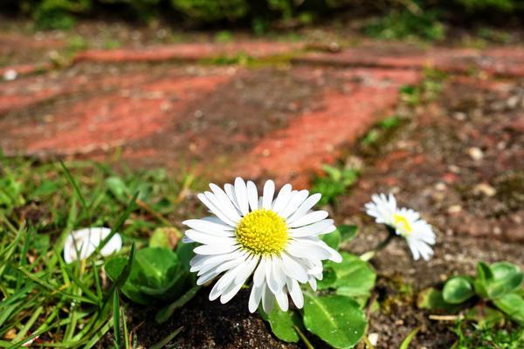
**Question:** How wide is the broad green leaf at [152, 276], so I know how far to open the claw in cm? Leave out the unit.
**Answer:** 1

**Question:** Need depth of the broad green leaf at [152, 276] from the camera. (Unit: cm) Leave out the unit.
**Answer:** 15

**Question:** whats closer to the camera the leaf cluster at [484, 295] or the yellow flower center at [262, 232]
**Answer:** yellow flower center

